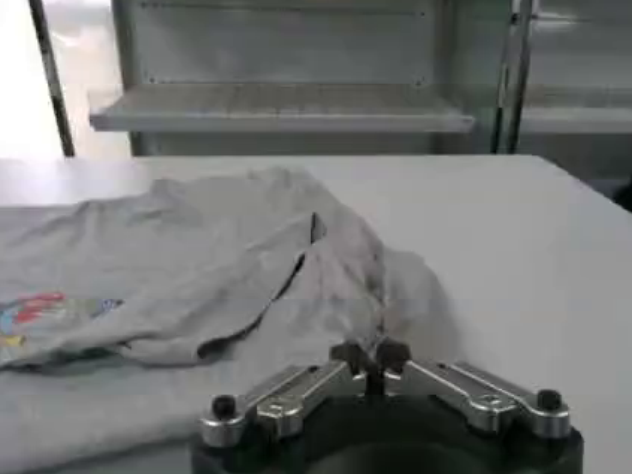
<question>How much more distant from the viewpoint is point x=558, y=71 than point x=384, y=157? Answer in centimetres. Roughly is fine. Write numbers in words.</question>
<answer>eighty-four centimetres</answer>
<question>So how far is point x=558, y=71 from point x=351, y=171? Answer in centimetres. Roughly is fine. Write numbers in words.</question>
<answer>one hundred twenty-three centimetres</answer>
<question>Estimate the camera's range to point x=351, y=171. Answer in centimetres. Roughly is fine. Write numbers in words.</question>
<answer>sixty-three centimetres</answer>
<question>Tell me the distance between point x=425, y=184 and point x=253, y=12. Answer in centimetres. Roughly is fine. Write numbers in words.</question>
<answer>one hundred seven centimetres</answer>
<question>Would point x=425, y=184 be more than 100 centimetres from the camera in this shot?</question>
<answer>no</answer>
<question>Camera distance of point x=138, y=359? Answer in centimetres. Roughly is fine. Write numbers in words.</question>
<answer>twenty-nine centimetres</answer>
